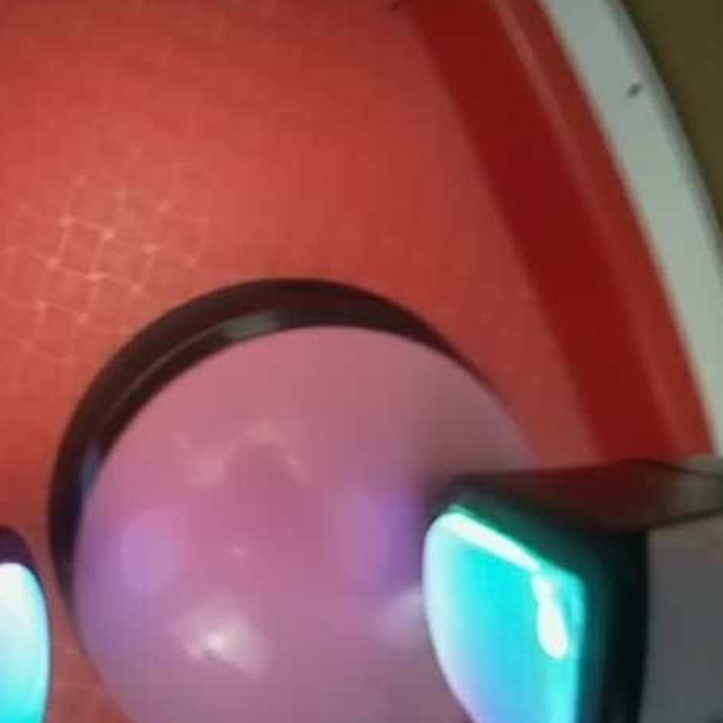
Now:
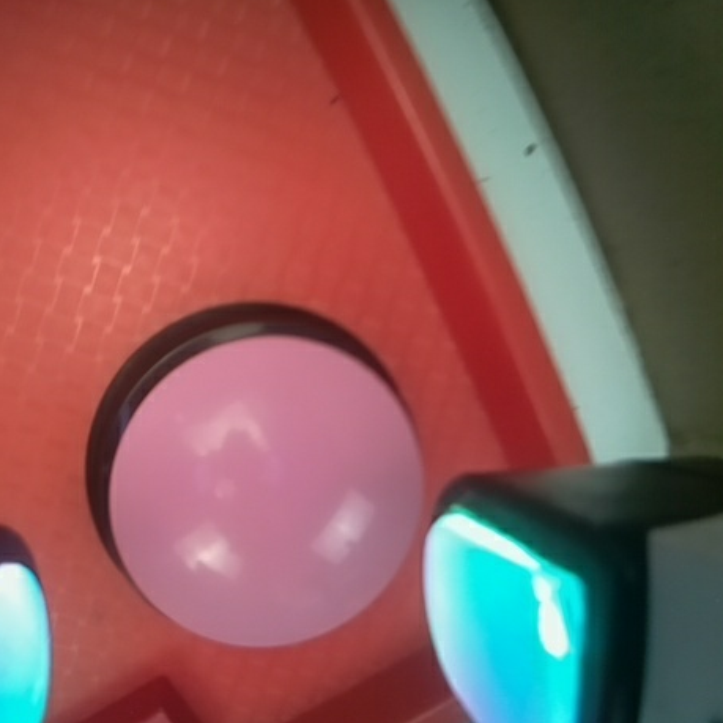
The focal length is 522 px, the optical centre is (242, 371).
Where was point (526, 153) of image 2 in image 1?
[630, 94]
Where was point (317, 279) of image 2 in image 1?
[373, 250]
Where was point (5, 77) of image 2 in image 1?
out of view
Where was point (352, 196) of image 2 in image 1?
[418, 137]
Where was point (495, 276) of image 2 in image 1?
[623, 244]
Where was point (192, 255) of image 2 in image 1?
[202, 215]
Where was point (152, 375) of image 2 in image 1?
[143, 385]
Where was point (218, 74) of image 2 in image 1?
out of view
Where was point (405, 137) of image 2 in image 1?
[499, 51]
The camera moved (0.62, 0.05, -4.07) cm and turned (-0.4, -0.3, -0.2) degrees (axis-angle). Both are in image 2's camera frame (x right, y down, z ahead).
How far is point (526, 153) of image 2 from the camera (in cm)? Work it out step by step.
Match in image 1: (630, 94)
Lens distortion: too large to triangulate
Depth ~ 15.4 cm
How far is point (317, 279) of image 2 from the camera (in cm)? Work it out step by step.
Match in image 1: (373, 250)
Lens distortion: small
Corrected for the turn = (373, 250) rotated by (0.4, 0.3, 0.2) degrees = (377, 246)
Shift in x = 377 - 317 = 60 px
Pixels from centre = 377 - 242 = 135 px
Depth = (focal length * move right - pixels from centre * move ahead) / shift = (522 * 0.62 - 135 * (-4.07)) / 60 = (323.64 - (-549.45)) / 60 = 873.09 / 60 = 14.6 cm
